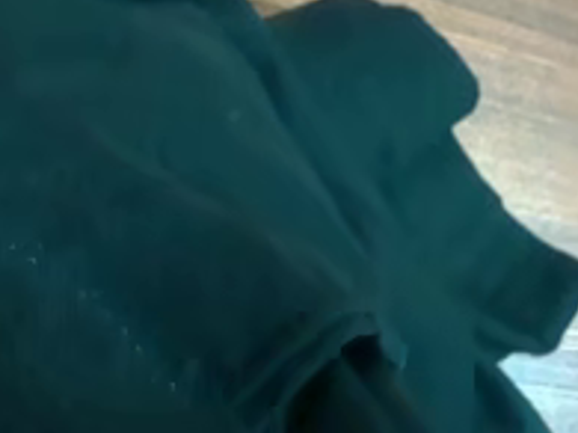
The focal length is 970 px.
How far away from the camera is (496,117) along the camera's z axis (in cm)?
46.2

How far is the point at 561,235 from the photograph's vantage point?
0.474 metres

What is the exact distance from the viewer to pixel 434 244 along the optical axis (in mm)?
387

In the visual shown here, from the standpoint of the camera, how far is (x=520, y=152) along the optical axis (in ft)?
1.532

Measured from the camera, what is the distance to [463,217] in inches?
15.77
